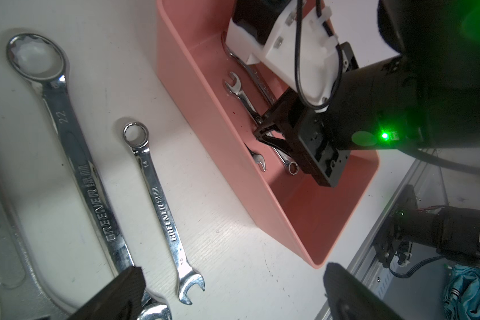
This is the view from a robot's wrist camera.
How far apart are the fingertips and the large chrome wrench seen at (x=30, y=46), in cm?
20.4
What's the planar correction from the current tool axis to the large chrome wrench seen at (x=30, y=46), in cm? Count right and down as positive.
-15.0, -9.7
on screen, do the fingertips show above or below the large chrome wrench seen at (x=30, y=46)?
below
